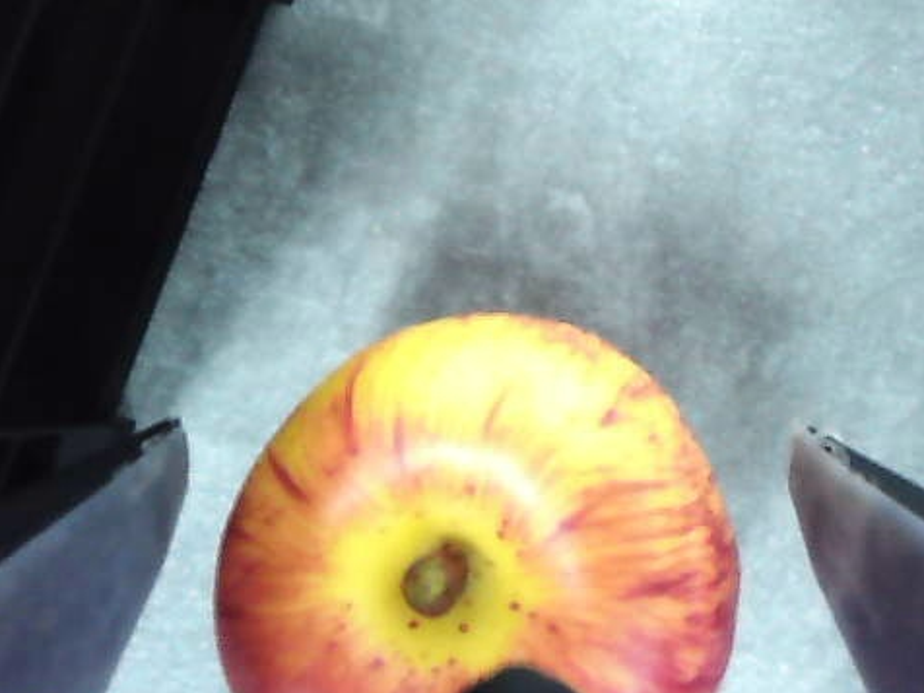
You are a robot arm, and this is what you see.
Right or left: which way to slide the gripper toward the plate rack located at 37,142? Easy: left.
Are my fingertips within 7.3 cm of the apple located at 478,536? yep
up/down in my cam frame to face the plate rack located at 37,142 Up, in its own frame.
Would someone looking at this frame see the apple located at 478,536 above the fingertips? Nope.
